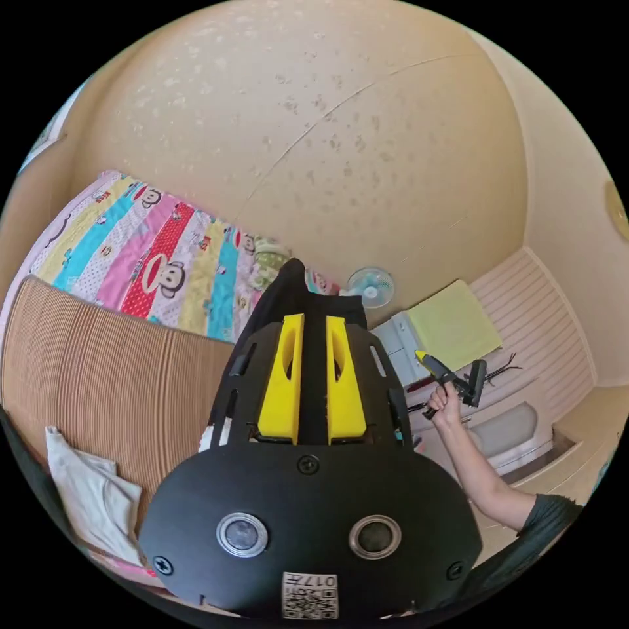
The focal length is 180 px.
Say the depth of the spot seen at (400, 341). Answer in meters.
2.45 meters
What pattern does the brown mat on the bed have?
Thin stripes
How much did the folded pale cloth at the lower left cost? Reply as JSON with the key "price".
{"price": "can't tell from the photo"}
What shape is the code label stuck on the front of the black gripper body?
The code label is roughly square.
Camera-to-surface at (199, 331) range, in meters?
0.67 meters
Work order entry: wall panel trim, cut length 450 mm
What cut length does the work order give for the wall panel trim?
The work order gives a cut length of 450 mm.
